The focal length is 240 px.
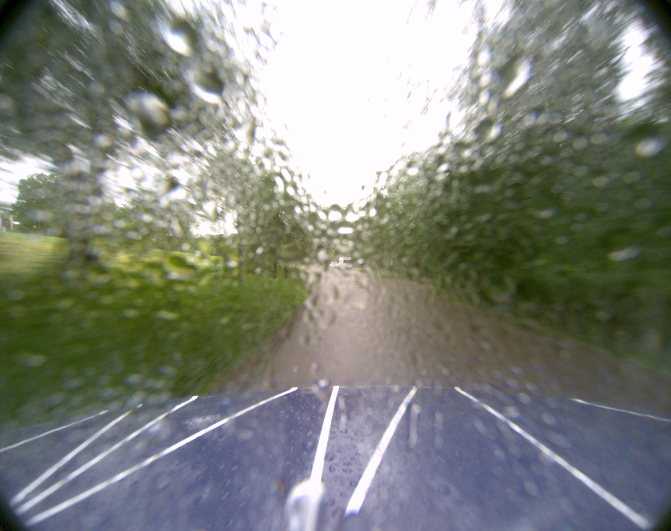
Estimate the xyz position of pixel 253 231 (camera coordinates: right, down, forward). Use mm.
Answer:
(-5996, -2645, 16932)

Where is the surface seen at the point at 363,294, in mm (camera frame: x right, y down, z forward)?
(1428, 1410, 12441)

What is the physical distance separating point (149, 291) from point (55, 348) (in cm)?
513

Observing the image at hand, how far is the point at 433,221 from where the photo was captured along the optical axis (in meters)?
10.5

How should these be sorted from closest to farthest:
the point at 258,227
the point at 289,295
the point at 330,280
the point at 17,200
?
1. the point at 17,200
2. the point at 289,295
3. the point at 258,227
4. the point at 330,280

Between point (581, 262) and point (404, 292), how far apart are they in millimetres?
9395

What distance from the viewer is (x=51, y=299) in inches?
217

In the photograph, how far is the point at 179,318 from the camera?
4.77m

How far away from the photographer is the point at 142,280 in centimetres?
897

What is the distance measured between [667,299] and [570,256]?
43.7 inches

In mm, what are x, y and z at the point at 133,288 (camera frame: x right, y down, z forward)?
(-6101, 606, 7070)

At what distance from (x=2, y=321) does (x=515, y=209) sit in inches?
425

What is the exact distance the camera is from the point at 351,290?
46.8ft

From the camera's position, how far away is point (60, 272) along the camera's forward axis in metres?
5.96

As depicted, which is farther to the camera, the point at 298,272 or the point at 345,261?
the point at 345,261

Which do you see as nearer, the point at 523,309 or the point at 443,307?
the point at 523,309

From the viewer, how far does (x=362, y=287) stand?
16.1 metres

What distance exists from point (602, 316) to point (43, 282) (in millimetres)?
14066

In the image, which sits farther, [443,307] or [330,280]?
[330,280]

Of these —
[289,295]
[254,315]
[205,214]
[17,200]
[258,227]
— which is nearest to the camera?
[17,200]

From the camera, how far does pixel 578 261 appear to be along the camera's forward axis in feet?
12.5

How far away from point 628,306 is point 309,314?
729 cm

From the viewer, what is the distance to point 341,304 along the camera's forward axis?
9727 millimetres
